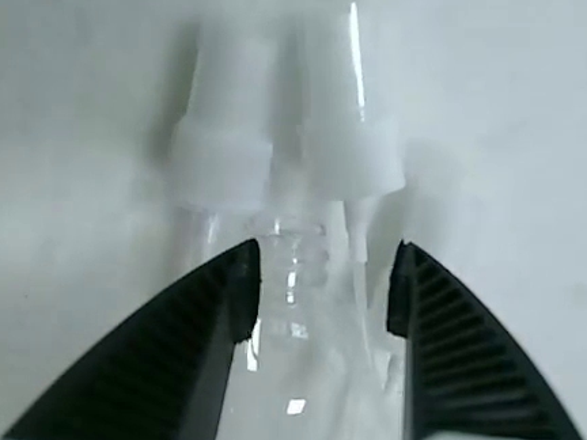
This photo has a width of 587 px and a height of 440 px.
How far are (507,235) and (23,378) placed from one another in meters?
0.134

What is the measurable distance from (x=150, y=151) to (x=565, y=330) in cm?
12.5

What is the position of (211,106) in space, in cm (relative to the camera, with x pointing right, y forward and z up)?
(-1.9, 14.2, 2.6)

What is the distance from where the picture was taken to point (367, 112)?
0.152 meters

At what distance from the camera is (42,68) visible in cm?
14.2

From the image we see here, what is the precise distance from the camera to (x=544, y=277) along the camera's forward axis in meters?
0.172

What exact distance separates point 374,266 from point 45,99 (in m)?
0.092

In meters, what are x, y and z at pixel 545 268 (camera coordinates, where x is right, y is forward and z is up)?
(0.069, 0.171, -0.013)

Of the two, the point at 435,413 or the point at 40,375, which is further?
the point at 40,375

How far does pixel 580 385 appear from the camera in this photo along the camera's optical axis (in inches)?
7.26

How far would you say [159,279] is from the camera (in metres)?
0.160

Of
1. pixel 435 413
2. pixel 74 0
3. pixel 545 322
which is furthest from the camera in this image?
pixel 545 322

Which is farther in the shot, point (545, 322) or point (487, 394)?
point (545, 322)

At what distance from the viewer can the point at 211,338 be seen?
0.364 feet

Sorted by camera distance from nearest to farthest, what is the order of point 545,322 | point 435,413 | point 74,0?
point 435,413 → point 74,0 → point 545,322

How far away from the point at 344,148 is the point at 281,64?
2.6cm

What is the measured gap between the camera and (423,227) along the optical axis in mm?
162

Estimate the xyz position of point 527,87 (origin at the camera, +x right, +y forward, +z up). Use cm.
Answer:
(5.9, 15.5, 3.3)

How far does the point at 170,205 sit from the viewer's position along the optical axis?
0.506ft

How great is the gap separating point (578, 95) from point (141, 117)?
11.0 cm

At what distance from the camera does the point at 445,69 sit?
152 millimetres

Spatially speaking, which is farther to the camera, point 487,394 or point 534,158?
point 534,158
